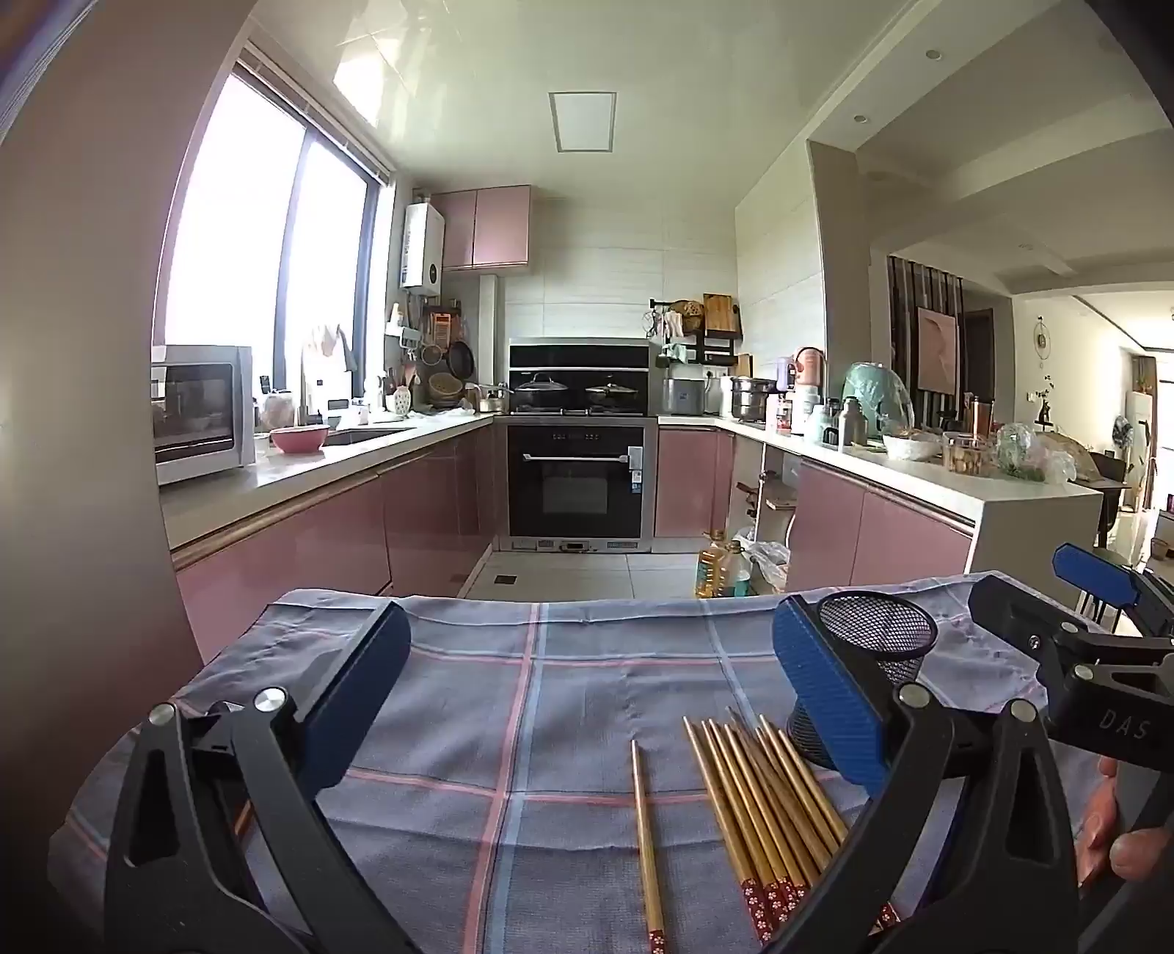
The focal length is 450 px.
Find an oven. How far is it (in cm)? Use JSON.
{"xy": [580, 478], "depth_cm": 252.8}
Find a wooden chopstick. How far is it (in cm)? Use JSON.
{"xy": [723, 826], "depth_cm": 18.7}
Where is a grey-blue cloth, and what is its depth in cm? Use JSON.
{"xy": [483, 803], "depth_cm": 20.5}
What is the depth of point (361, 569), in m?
0.980
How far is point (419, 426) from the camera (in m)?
1.741
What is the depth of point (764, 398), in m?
2.135
